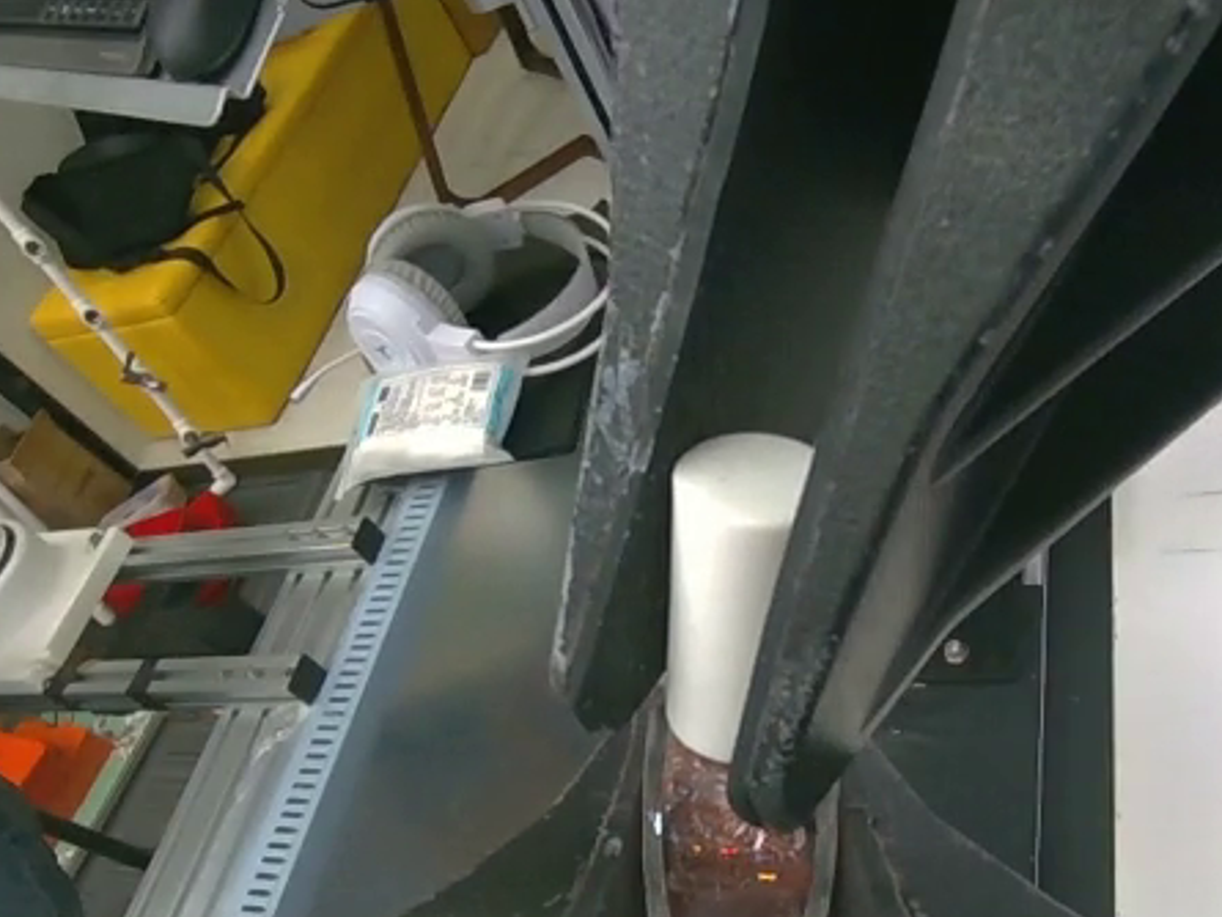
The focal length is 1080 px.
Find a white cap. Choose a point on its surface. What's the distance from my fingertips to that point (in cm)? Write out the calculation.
Where the fingertips would meet: pixel (744, 746), depth ≈ 14.9 cm
White cap: pixel (734, 484), depth ≈ 9.5 cm
Ahead = object depth - fingertip depth = 9.5 - 14.9 = -5.4 cm
Right of the fingertips ≈ 0.0 cm
Down from the fingertips ≈ -2.9 cm
Total distance = √(ahead² + right² + down²) = √((-5.4)² + 0.0² + (-2.9)²) = 6.1 cm
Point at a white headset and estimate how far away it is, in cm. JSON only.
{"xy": [429, 262], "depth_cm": 87.8}
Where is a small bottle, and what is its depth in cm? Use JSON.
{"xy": [734, 888], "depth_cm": 11.0}
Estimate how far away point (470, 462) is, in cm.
80.8
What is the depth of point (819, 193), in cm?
9.5
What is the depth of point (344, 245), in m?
2.704
